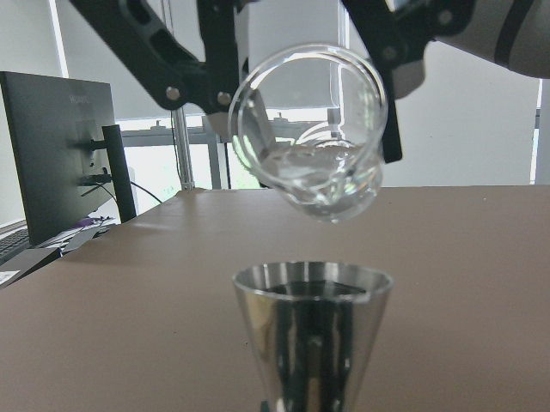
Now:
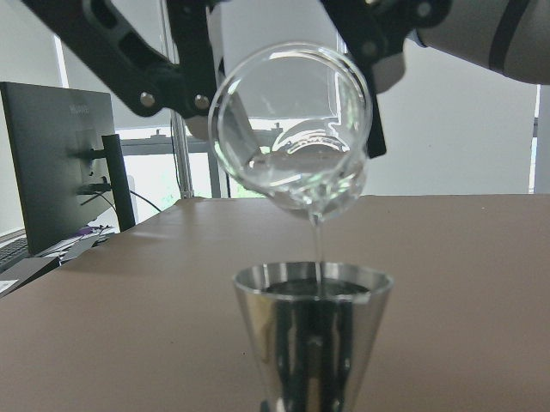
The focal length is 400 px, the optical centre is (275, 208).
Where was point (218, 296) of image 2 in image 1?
[219, 287]
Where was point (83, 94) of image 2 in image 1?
[83, 84]
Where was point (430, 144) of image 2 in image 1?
[432, 136]
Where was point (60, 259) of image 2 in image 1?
[61, 250]
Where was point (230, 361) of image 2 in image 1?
[232, 352]
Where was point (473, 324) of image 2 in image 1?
[473, 315]
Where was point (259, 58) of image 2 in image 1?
moved
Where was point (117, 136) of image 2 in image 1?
[117, 126]
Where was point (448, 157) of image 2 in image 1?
[449, 149]
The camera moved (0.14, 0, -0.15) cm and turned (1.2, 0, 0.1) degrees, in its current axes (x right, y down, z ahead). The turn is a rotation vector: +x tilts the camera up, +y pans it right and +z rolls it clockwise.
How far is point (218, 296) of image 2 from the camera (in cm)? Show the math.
In image 1: (219, 287)
Lens distortion: small
With the camera's turn undone = (219, 287) rotated by (-1.2, 0, -0.1) degrees = (219, 296)
Disparity in x = 219 − 218 = 1 px, too small to triangulate
Depth ≈ 60.2 cm
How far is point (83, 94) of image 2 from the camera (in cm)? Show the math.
In image 1: (83, 84)
Lens distortion: small
With the camera's turn undone = (83, 84) rotated by (-1.2, 0, -0.1) degrees = (84, 93)
Disparity in x = 84 − 83 = 1 px, too small to triangulate
Depth ≈ 97.9 cm
